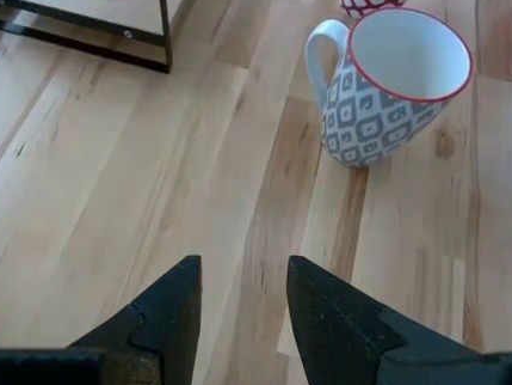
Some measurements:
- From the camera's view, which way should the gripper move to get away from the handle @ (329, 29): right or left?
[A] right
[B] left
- B
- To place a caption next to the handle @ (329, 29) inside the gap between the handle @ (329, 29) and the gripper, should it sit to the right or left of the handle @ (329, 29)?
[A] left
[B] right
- A
